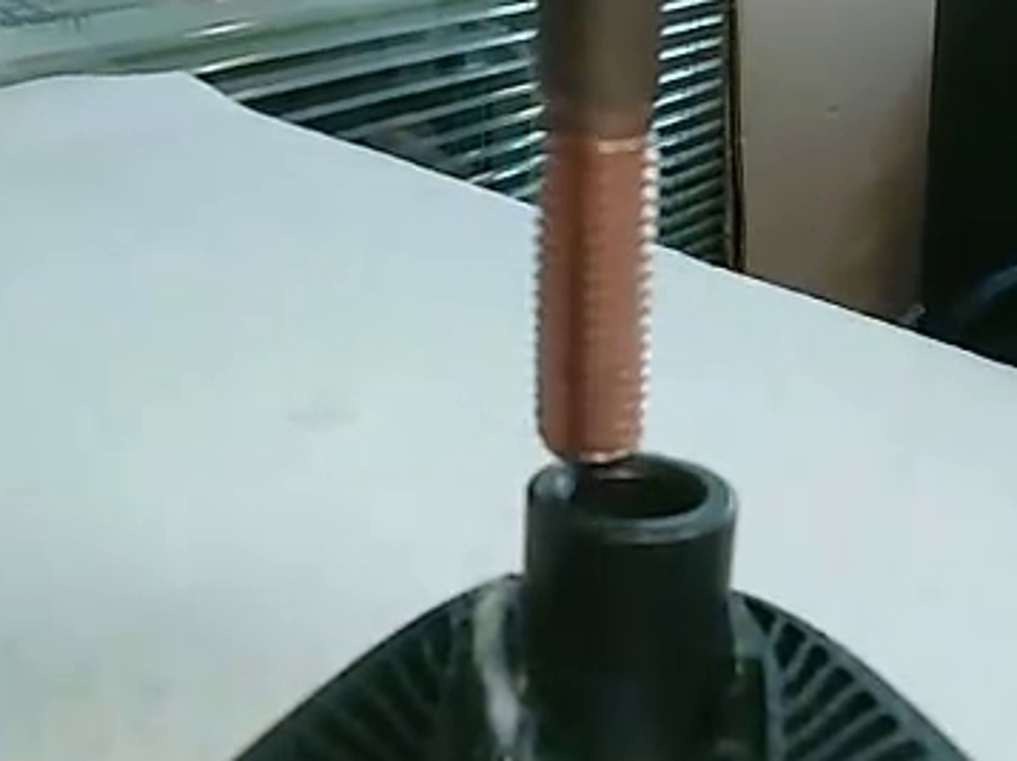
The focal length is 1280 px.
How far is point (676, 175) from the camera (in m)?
1.184
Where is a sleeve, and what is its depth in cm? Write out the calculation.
Pixel: (622, 676)
Edge pixels: (482, 669), (736, 669)
Span in the image = 736 − 482 = 254 px
Actual span ≈ 2.4 cm
Depth = focal length × actual span / span in the image = 1280 × 2.4 / 254 = 12.1 cm
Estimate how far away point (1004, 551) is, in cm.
38.9
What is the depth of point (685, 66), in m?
1.142
